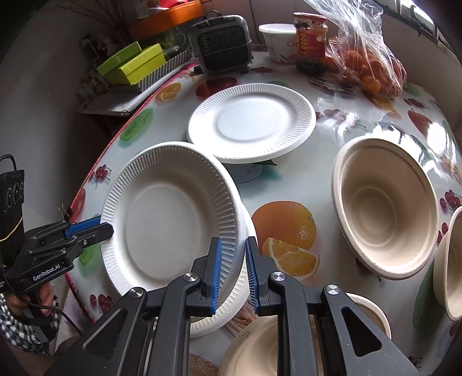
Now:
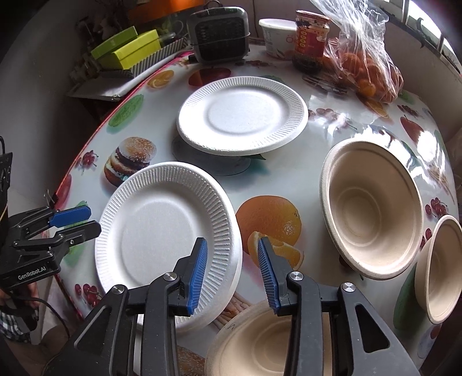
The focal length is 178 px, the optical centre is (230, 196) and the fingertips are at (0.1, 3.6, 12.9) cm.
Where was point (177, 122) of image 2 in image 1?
[187, 134]
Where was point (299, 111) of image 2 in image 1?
[306, 114]
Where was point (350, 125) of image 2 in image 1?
[360, 124]
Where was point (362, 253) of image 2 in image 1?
[378, 253]
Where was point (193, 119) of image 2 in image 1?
[202, 129]
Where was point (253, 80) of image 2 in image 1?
[259, 87]
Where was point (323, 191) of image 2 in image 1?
[335, 192]
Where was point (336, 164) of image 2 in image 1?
[346, 164]
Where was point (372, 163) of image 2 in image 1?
[383, 160]
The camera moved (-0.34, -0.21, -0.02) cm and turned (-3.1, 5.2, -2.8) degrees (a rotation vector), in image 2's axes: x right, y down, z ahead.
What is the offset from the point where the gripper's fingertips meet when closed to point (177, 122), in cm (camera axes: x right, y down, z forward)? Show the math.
In image 1: (187, 134)
Lens distortion: small
Without the rotation = (187, 134) rotated by (3.1, -5.2, 2.8) degrees = (172, 119)
Disparity in x = 172 − 177 = -5 px, too small to triangulate
Depth ≈ 21.7 cm
Right of the camera ≈ -7.1 cm
Down from the camera ≈ -9.8 cm
Offset = (right, down, depth) − fingertips = (-7.1, -9.8, 21.7) − (0.1, 3.6, 12.9) = (-7.2, -13.4, 8.8) cm
Would closing now pinch that exact spot? no
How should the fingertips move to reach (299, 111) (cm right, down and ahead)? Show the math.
In image 1: (306, 114)
Lens distortion: too large to triangulate
Depth ≈ 20.2 cm
Right of the camera ≈ 9.0 cm
Down from the camera ≈ -11.1 cm
Offset = (right, down, depth) − fingertips = (9.0, -11.1, 20.2) − (0.1, 3.6, 12.9) = (8.9, -14.7, 7.3) cm
Would closing now pinch that exact spot? no
